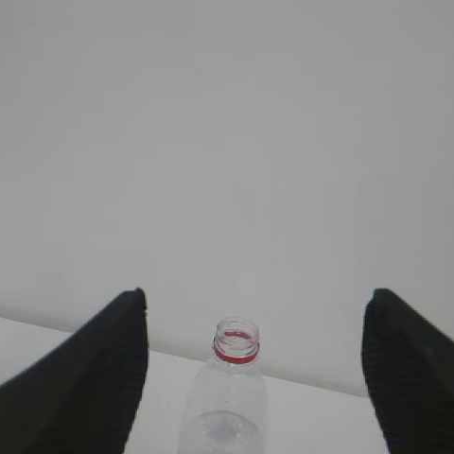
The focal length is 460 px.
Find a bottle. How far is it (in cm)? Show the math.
Location: (229, 397)
Edge pixels: (192, 385), (265, 385)
Apparent size = 265 - 192 = 73 px
True size ~ 5.2 cm
Depth = focal length * true size / apparent size = 460 * 5.2 / 73 = 32.8 cm
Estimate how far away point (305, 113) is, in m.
0.488
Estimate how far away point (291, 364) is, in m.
0.608
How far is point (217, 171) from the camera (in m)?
0.531
